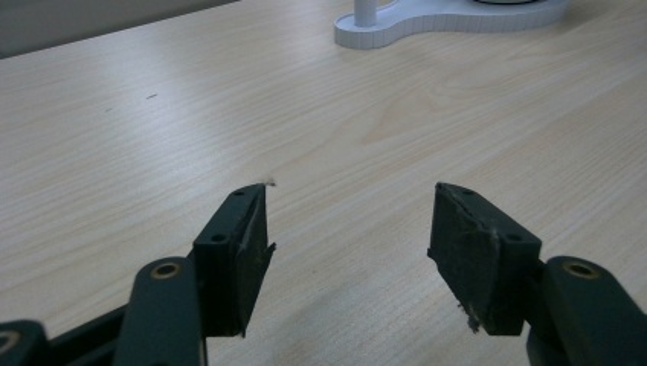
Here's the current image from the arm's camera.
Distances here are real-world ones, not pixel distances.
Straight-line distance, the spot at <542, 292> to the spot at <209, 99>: 23.9 cm.
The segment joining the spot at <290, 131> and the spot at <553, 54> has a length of 22.6 cm.
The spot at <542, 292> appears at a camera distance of 6.5 cm.
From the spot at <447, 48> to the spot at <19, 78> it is 38.7 cm.
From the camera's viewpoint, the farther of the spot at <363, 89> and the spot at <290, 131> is the spot at <363, 89>.
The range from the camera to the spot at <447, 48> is 28.6 cm.
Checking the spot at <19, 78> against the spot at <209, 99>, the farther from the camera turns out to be the spot at <19, 78>.
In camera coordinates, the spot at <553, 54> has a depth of 26.6 cm.
